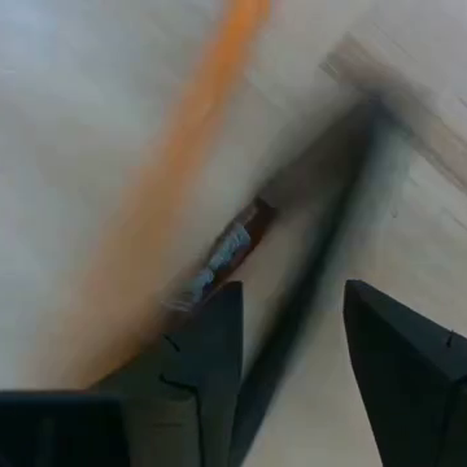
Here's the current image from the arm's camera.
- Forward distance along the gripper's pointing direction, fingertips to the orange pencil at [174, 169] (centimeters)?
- 1.5cm
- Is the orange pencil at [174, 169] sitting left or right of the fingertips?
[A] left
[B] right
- [A] left
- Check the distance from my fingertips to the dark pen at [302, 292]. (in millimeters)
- 5mm
